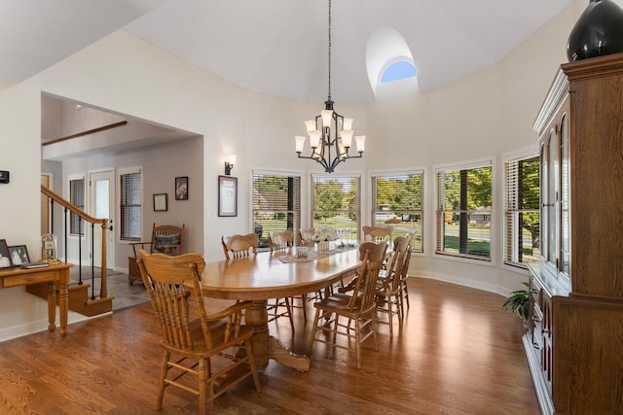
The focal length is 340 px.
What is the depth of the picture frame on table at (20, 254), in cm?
323.4
